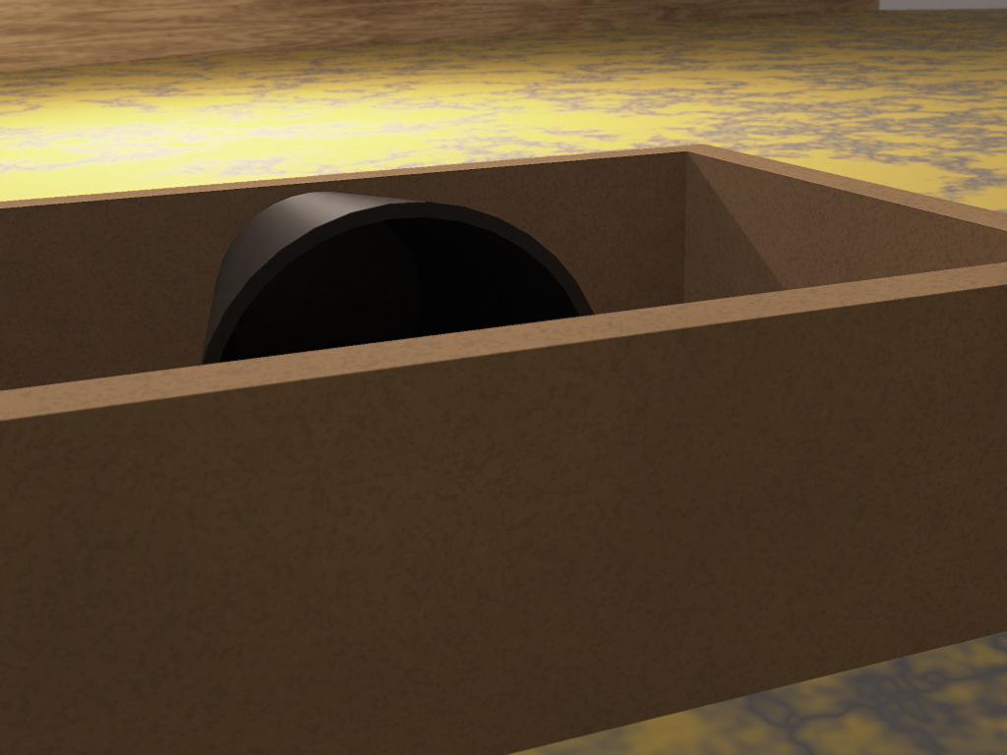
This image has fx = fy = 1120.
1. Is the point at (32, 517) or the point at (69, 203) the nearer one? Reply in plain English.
Of the point at (32, 517) and the point at (69, 203), the shallower in depth is the point at (32, 517).
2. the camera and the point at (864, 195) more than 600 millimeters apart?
nope
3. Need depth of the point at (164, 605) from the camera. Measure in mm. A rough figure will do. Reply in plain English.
The camera is separated from the point at (164, 605) by 171 millimeters.
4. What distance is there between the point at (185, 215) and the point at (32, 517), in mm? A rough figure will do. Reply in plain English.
The estimated distance from the point at (32, 517) to the point at (185, 215) is 190 millimeters.
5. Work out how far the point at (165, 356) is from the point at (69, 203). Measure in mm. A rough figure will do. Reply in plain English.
Measured point to point, the point at (165, 356) and the point at (69, 203) are 53 millimeters apart.
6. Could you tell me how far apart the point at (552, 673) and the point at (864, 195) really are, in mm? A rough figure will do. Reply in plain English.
The estimated distance from the point at (864, 195) to the point at (552, 673) is 163 millimeters.
